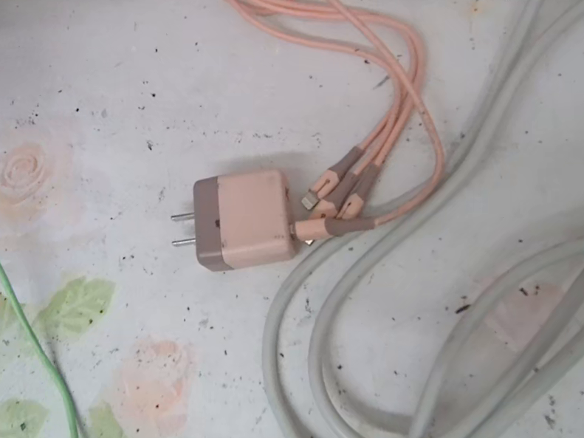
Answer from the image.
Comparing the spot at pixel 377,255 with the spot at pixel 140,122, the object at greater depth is the spot at pixel 140,122.
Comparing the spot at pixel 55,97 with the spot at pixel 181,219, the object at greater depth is the spot at pixel 55,97.
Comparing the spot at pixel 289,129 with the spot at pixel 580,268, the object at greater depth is the spot at pixel 289,129.
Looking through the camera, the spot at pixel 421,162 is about 255mm away.
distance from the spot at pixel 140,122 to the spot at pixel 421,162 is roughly 160mm
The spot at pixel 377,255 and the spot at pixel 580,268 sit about 84mm from each other.
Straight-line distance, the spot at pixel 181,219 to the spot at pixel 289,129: 74mm.
